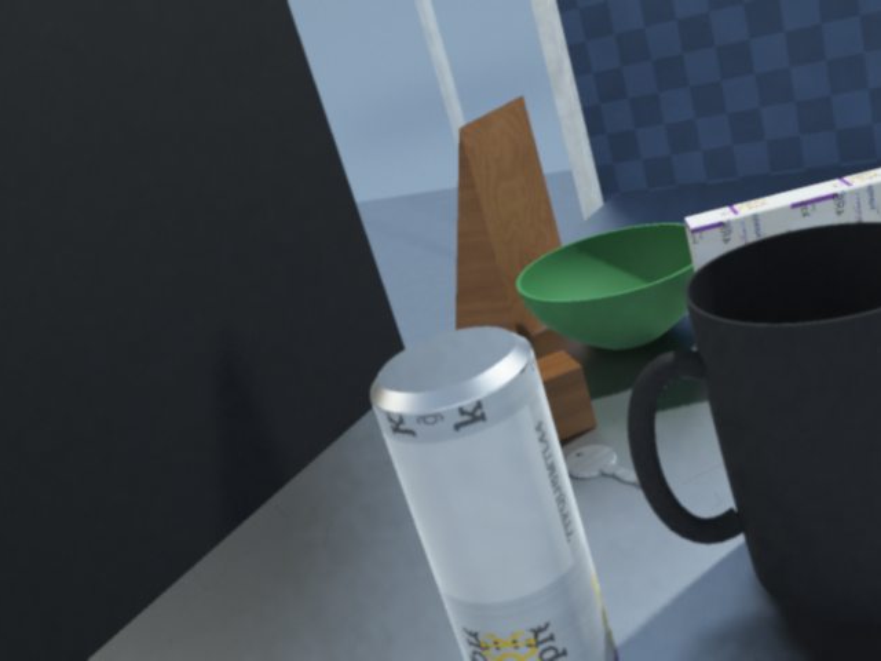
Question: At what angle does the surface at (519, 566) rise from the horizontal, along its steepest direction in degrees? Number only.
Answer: 90

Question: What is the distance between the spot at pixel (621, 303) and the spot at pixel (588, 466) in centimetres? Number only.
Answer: 11

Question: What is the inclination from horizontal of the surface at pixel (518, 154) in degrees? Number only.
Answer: 90

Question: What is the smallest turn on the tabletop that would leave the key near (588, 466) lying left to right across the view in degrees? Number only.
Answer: 66

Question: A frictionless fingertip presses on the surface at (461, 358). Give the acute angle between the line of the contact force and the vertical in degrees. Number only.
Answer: 0

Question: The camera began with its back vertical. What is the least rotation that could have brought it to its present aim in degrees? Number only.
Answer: 20

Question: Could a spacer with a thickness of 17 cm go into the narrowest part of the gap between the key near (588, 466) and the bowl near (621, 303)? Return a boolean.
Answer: false

